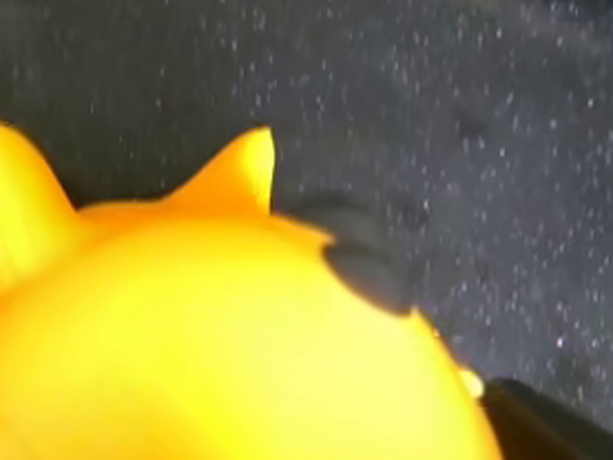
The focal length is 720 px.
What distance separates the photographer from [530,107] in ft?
0.668

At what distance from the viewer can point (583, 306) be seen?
20.5 cm

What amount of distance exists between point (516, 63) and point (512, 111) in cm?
1.3

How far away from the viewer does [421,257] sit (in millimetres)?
195

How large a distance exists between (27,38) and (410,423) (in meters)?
0.143

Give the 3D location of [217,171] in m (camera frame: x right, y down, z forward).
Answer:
(-0.022, -0.015, 0.179)

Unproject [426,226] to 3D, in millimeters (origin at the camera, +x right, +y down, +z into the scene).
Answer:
(29, -1, 196)

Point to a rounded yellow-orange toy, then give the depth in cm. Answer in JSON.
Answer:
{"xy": [182, 403], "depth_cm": 6.4}

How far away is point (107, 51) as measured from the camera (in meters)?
0.176

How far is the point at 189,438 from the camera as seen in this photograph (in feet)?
0.209

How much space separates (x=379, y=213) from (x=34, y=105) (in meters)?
0.092

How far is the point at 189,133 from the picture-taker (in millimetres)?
181

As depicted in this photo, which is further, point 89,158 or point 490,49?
point 490,49

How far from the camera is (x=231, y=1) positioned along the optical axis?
0.608ft

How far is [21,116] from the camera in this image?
170mm

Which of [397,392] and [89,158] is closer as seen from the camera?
[397,392]

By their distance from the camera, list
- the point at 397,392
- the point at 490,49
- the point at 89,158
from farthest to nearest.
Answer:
the point at 490,49, the point at 89,158, the point at 397,392
